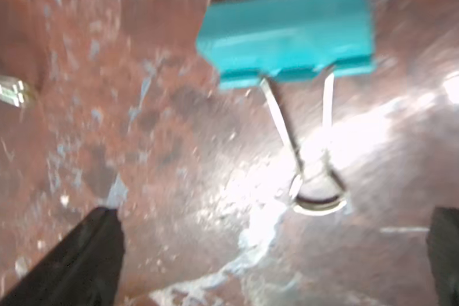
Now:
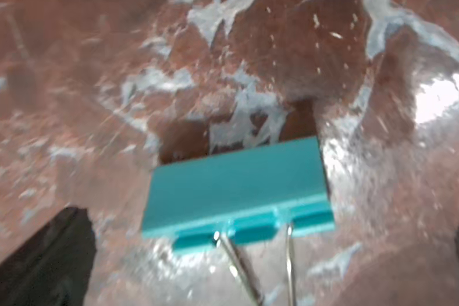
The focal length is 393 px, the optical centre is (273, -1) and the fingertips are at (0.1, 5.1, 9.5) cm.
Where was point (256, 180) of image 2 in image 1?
[302, 22]
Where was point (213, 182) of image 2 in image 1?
[261, 21]
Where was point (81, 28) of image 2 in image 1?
out of view
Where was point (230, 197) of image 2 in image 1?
[277, 36]
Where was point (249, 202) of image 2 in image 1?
[294, 43]
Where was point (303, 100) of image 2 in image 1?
out of view
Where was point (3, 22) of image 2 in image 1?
out of view
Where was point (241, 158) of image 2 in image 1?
[289, 1]
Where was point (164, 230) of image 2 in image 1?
[215, 63]
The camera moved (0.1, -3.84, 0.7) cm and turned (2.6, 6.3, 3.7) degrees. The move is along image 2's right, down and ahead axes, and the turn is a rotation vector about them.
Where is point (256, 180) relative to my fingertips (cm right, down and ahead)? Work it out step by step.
Match in image 1: (302, 22)
Lens distortion: small
With the camera's turn undone = (302, 22) rotated by (-2.6, -6.3, -3.7) degrees = (261, 39)
Shift in y = 39 - 180 = -141 px
Pixels from centre = 39 - (-1) = 40 px
Depth = (focal length * move down - pixels from centre * move ahead) / shift = (393 * (-3.84) - 40 * 0.7) / (-141) = (-1509.12 - 28) / (-141) = -1537.12 / (-141) = 10.9 cm
Right of the camera ≈ -0.5 cm
Down from the camera ≈ 4.7 cm
Offset = (right, down, depth) - fingertips = (-0.5, 4.7, 10.9) - (0.1, 5.1, 9.5) = (-0.6, -0.4, 1.4) cm
Between the fingers? maybe
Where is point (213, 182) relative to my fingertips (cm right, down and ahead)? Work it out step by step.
Match in image 1: (261, 21)
Lens distortion: small
With the camera's turn undone = (261, 21) rotated by (-2.6, -6.3, -3.7) degrees = (219, 41)
Shift in y = 41 - 182 = -141 px
Pixels from centre = 41 - (-1) = 42 px
Depth = (focal length * move down - pixels from centre * move ahead) / shift = (393 * (-3.84) - 42 * 0.7) / (-141) = (-1509.12 - 29.4) / (-141) = -1538.52 / (-141) = 10.9 cm
Right of the camera ≈ -1.7 cm
Down from the camera ≈ 4.7 cm
Offset = (right, down, depth) - fingertips = (-1.7, 4.7, 10.9) - (0.1, 5.1, 9.5) = (-1.8, -0.4, 1.4) cm
Between the fingers? maybe
